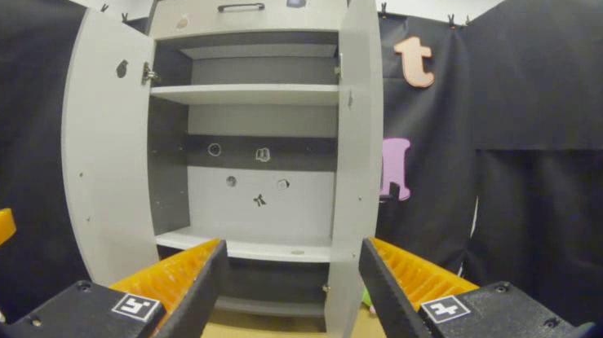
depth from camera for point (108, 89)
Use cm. The camera is 23.0 cm from point (108, 89).
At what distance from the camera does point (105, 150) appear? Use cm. Somewhere near 24.4 cm.
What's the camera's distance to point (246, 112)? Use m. About 0.442 m.
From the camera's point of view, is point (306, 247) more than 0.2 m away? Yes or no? yes
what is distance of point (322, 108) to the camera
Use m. Point (322, 108) sits about 0.441 m away.
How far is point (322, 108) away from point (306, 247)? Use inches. Close to 10.3 in.
